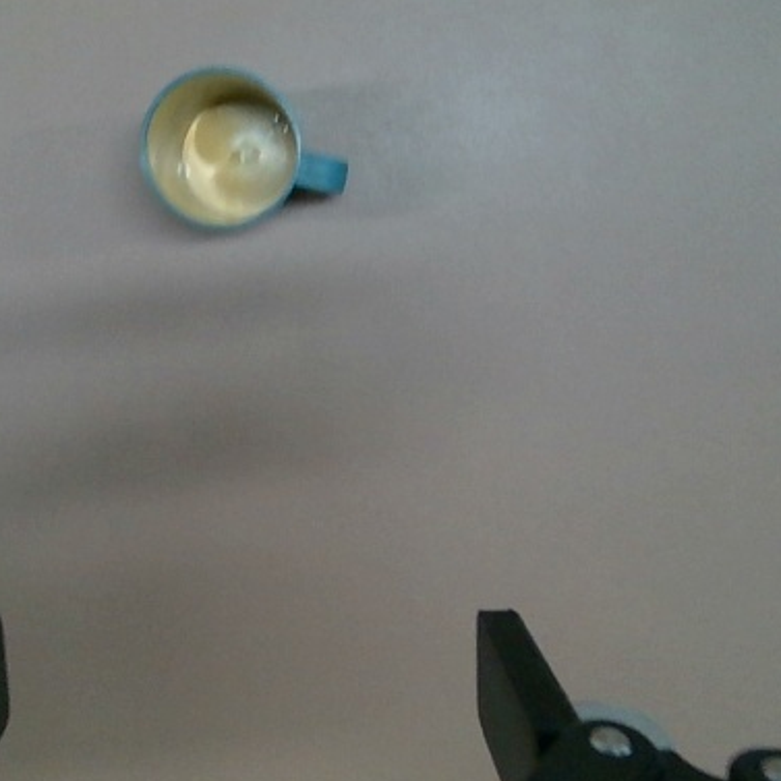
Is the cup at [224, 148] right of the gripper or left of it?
left
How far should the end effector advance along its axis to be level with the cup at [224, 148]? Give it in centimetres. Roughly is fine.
35
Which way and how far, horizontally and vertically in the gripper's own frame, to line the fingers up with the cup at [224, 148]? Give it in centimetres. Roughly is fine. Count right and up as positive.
[-3, 13]
